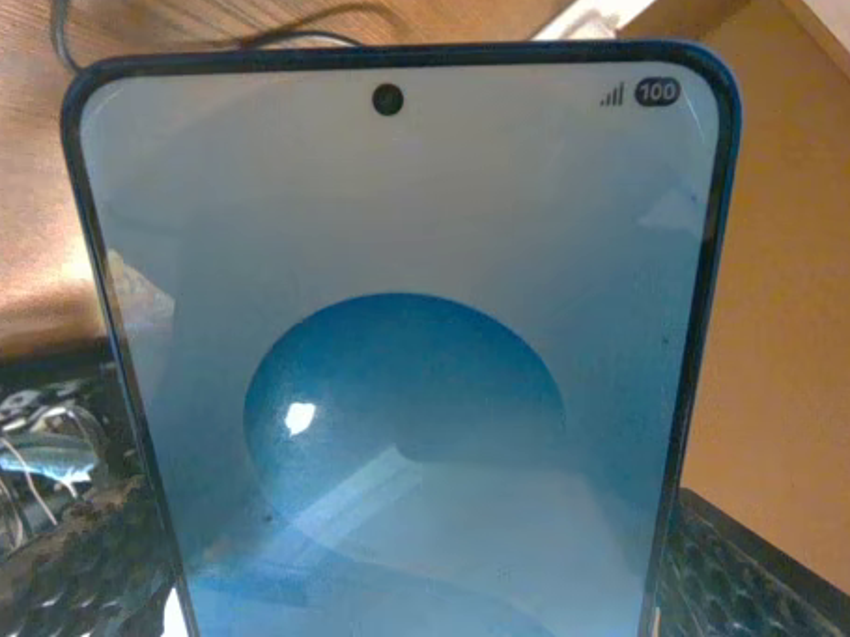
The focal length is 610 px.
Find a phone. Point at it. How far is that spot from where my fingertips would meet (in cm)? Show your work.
Where the fingertips would meet: pixel (416, 516), depth ≈ 9.5 cm
Phone: pixel (408, 225), depth ≈ 7.1 cm
Forward = object depth − fingertip depth = 7.1 − 9.5 = -2.4 cm
Right of the fingertips ≈ -0.1 cm
Down from the fingertips ≈ -4.3 cm
Distance = √(forward² + right² + down²) = √((-2.4)² + (-0.1)² + (-4.3)²) = 4.9 cm
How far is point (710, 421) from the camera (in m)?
0.84
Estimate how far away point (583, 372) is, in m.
0.08
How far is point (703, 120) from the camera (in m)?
0.07
